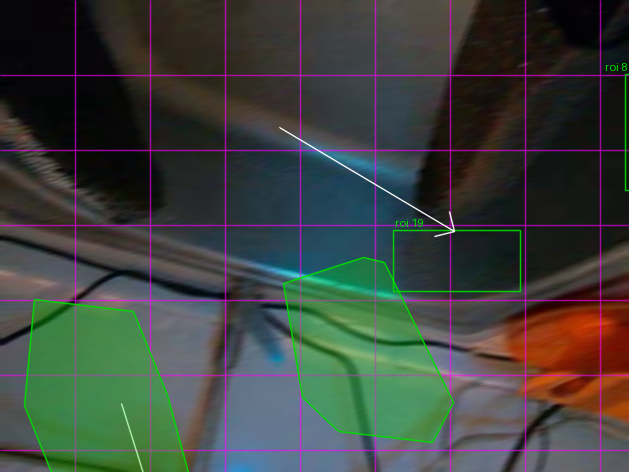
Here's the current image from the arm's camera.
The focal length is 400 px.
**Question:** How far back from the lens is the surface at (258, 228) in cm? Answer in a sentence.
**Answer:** The distance between the lens and the surface at (258, 228) is 39.4 cm.

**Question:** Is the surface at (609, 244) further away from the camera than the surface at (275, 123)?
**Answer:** no

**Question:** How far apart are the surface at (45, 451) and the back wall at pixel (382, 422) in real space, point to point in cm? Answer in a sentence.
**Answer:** As the crow flies, the surface at (45, 451) to the back wall at pixel (382, 422) is 32.3 cm.

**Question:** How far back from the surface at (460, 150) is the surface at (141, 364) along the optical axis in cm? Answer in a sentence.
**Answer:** In this image, the surface at (141, 364) is behind the surface at (460, 150) by roughly 33.2 cm.

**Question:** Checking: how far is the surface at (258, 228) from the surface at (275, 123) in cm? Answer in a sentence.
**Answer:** A string stretched from the surface at (258, 228) to the surface at (275, 123) would measure 12.1 cm.

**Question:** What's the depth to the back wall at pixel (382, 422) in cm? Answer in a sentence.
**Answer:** Seen from the camera, the back wall at pixel (382, 422) lies at a depth of 42.7 cm.

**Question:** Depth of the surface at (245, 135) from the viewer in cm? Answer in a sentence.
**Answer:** The distance from the camera to the surface at (245, 135) is 42.6 cm.

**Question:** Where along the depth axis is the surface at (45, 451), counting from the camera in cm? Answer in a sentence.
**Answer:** The z-distance from the camera to the surface at (45, 451) is 35.1 cm.

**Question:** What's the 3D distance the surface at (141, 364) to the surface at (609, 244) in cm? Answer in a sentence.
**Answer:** The surface at (141, 364) and the surface at (609, 244) are 42.1 cm apart.

